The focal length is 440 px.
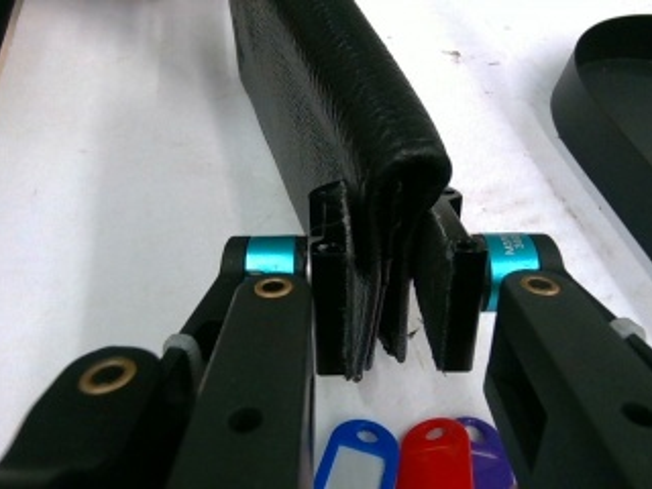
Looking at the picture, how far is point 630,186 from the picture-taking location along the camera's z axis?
190 mm

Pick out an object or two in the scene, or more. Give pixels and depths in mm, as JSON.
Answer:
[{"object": "folded leather", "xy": [341, 113], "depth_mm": 97}]

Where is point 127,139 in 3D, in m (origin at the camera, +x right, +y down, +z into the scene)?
(-0.094, -0.050, 0.214)

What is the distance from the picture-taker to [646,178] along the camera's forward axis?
0.181 metres

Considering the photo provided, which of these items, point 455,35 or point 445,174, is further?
point 455,35

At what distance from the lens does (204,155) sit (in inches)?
8.27

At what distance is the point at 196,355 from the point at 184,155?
157 millimetres

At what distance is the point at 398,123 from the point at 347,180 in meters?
0.017

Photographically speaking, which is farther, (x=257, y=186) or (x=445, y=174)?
(x=257, y=186)

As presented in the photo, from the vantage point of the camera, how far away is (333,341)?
0.089 meters

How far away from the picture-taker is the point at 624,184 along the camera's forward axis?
194mm

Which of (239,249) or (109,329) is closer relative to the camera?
(239,249)

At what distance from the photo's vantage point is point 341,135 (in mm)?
97

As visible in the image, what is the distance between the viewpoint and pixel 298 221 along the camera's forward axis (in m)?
0.190

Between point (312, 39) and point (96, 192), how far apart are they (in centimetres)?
12.9

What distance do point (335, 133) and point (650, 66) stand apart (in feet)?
0.937

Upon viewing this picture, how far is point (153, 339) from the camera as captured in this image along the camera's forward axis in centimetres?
15.6

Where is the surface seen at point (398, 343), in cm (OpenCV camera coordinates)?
(2.0, 2.7, 11.9)
